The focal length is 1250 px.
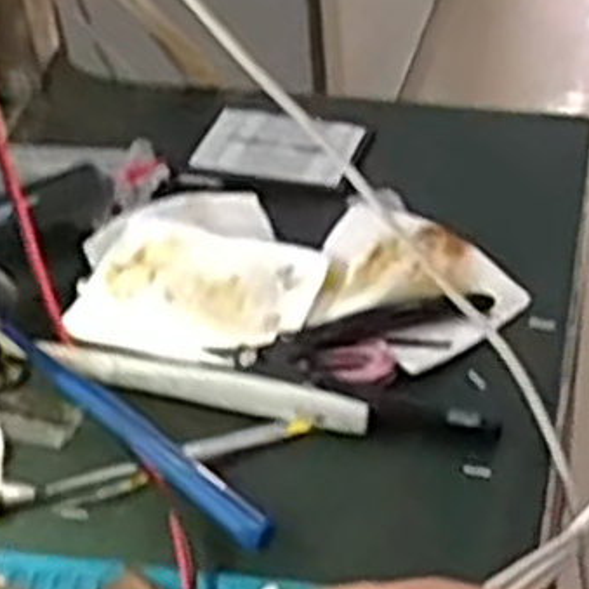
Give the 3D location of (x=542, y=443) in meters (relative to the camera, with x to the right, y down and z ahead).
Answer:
(0.096, 0.058, 0.478)

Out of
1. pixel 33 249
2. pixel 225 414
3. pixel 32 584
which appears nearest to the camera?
pixel 32 584

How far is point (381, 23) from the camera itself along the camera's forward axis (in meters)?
2.46

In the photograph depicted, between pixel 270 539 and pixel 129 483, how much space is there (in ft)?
0.23

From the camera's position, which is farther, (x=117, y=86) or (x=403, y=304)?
(x=117, y=86)

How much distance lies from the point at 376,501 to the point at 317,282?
12.1 cm

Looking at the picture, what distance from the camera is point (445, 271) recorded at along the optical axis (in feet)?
1.80

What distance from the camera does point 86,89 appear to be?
2.370 feet

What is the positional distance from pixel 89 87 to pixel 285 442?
12.03 inches

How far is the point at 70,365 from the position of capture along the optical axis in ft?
1.73

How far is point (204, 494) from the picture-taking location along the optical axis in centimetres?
45.7

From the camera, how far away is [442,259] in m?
0.55

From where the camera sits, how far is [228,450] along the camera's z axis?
0.50 meters

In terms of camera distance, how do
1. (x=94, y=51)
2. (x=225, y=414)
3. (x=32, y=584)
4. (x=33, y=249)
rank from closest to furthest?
(x=32, y=584)
(x=225, y=414)
(x=33, y=249)
(x=94, y=51)

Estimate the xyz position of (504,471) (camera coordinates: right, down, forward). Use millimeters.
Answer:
(81, 69, 477)

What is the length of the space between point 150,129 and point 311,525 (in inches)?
13.19

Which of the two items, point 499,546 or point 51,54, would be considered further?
point 51,54

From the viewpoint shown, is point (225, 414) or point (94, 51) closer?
point (225, 414)

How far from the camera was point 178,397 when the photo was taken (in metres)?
0.52

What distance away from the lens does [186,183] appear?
633mm

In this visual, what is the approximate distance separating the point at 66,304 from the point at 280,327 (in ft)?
0.33

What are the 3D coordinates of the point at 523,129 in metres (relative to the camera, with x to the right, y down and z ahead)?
(0.122, -0.088, 0.663)

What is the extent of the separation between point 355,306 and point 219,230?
0.09 meters
